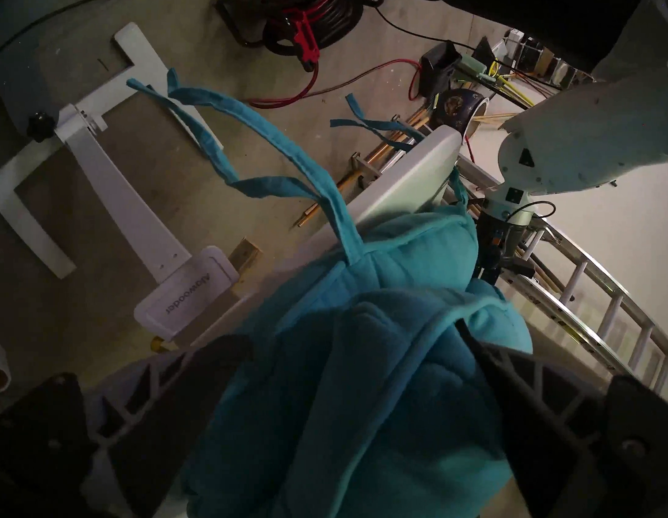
### Need depth of the cushion at (359, 410) from the camera. Use millimetres. A rough figure will do.
100 mm

### Give the depth of the ladder at (612, 303) relative to the camera. Use millimetres. A rough figure will do.
1408 mm

### How far is pixel (558, 32) from me, looking through this camera? Use millimetres. A rough figure will do.
646 mm

